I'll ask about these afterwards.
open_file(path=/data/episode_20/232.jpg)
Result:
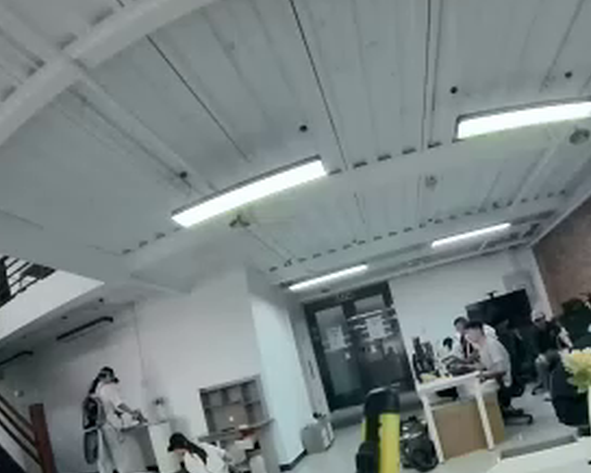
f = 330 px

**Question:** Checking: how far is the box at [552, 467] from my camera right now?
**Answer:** 45 cm

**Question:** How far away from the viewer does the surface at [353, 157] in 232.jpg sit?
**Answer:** 300 cm

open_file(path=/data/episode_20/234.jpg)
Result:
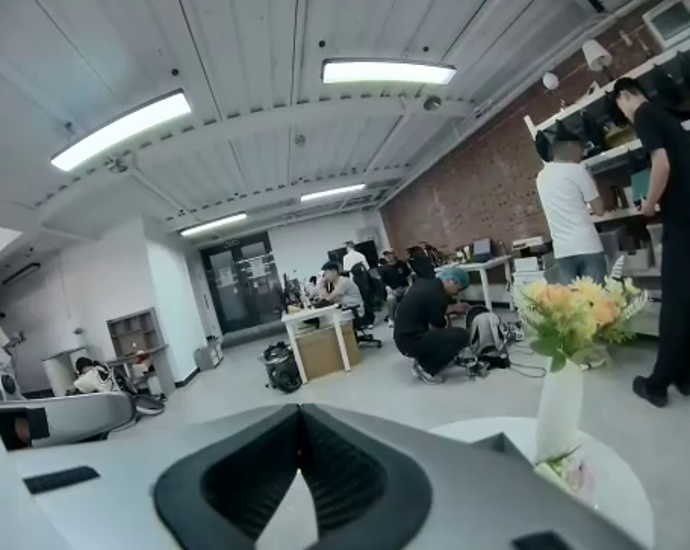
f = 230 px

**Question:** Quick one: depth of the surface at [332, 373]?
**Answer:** 237 cm

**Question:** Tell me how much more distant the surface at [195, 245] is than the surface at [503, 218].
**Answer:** 109 cm

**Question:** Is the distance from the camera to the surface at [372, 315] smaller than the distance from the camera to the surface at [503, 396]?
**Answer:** No

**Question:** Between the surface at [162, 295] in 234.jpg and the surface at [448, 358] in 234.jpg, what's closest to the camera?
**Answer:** The surface at [448, 358] in 234.jpg

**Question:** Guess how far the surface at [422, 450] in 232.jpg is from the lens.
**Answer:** 233 cm

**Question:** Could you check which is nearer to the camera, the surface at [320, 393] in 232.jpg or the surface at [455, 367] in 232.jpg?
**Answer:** The surface at [455, 367] in 232.jpg

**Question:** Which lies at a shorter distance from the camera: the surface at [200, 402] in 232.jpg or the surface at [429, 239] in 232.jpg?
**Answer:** The surface at [200, 402] in 232.jpg

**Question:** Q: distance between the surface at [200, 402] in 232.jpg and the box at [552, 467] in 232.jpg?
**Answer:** 439 cm

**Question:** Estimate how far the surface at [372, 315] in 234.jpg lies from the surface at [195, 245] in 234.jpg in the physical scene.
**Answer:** 372 cm

